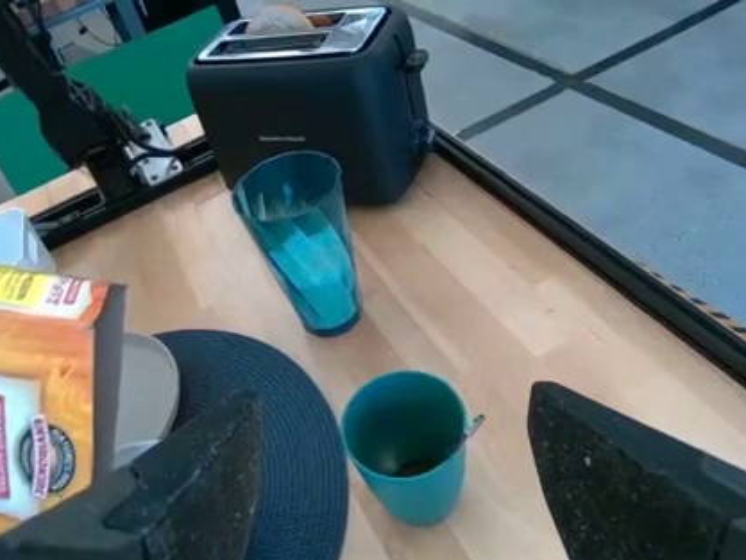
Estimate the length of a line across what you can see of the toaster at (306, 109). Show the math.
Real size ≈ 24.9 cm
Edges: (199, 117), (424, 101)
Size in pixels = √((424 - 199)² + (117 - 101)²) = 226 px
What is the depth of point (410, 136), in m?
0.634
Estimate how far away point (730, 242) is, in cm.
155.5
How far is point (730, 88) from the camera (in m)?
1.994
